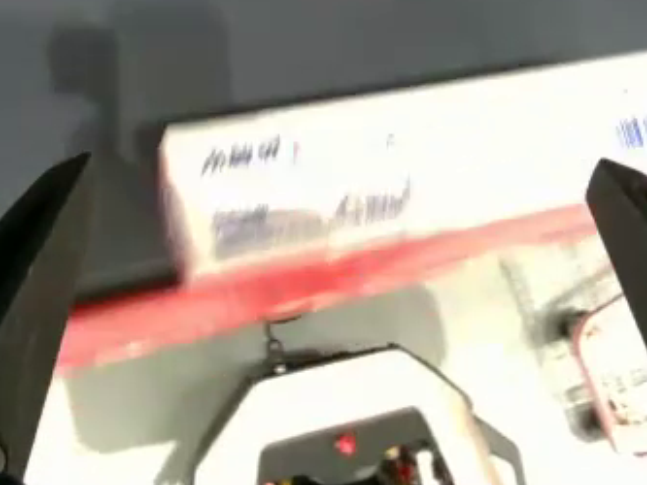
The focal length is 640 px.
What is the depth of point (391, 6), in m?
0.281
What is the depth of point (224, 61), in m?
0.260
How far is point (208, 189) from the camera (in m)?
0.189
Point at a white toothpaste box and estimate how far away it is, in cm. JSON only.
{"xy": [325, 177], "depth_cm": 19.7}
